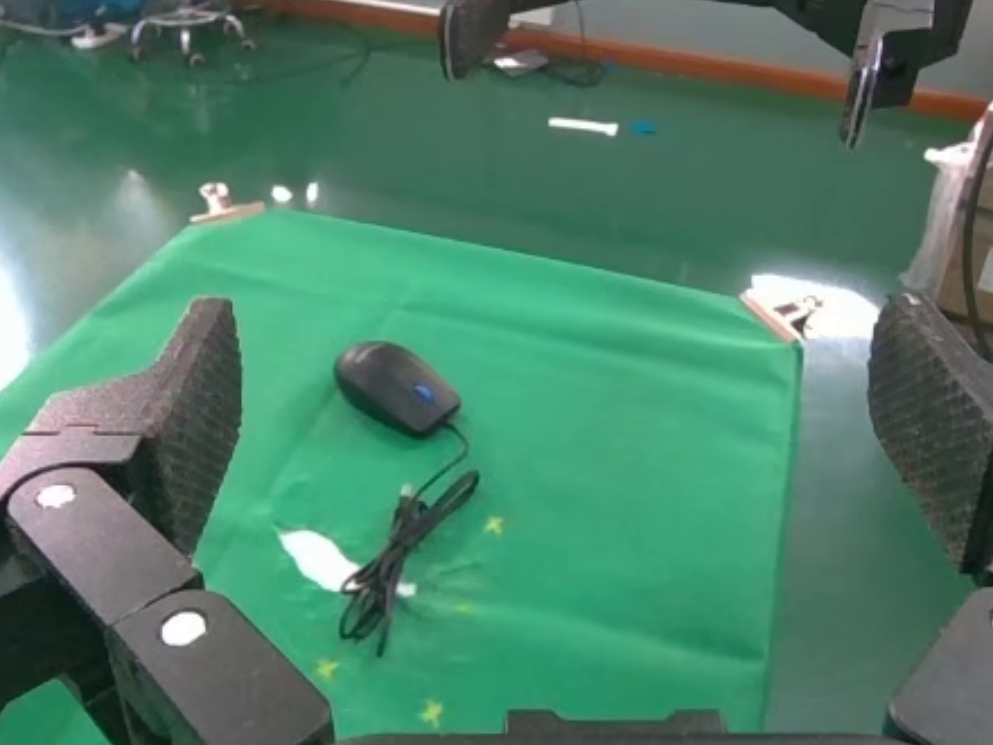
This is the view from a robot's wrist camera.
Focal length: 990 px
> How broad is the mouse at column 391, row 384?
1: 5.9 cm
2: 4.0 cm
1: 5.9 cm
